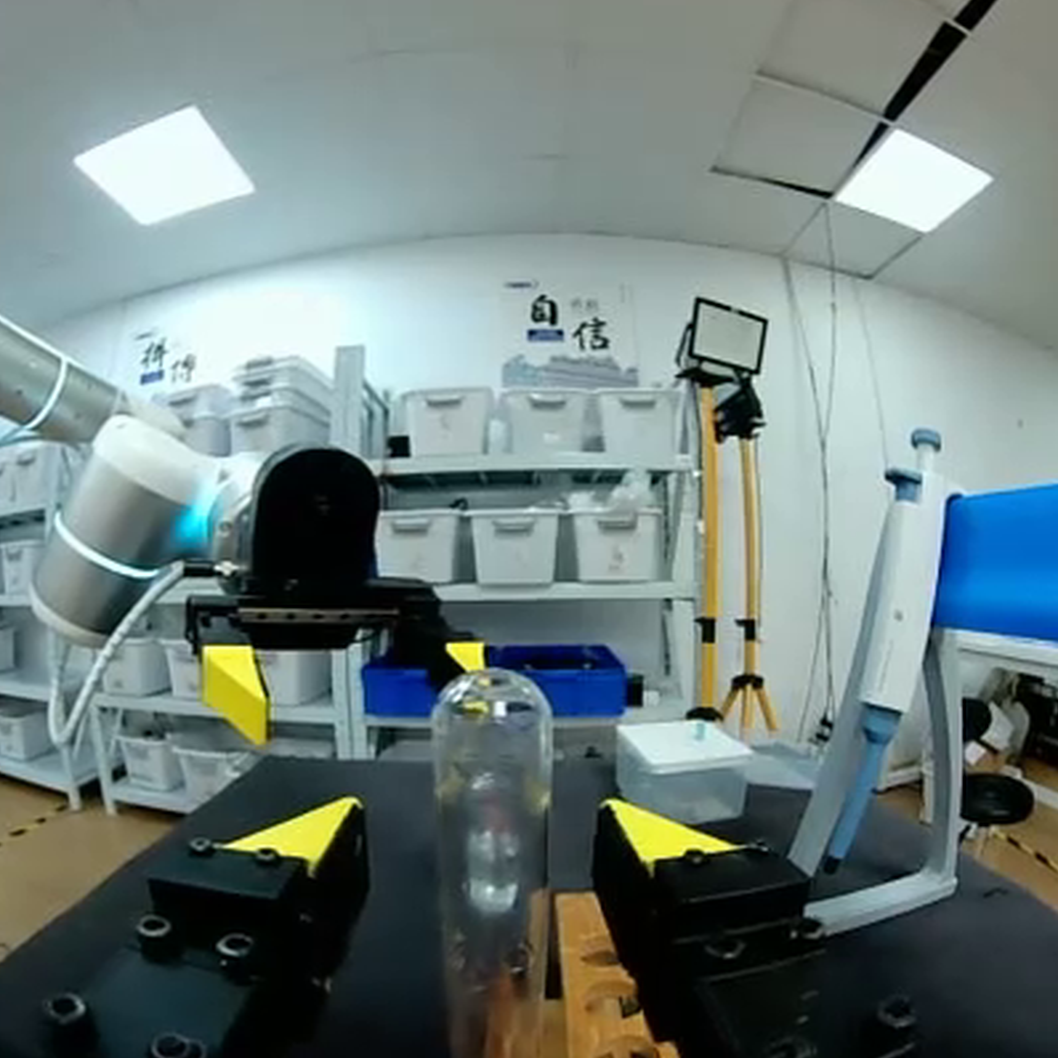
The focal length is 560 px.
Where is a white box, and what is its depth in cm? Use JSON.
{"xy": [517, 535], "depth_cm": 170.1}
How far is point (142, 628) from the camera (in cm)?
238.7
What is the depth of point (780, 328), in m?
2.206
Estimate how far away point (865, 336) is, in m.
2.192
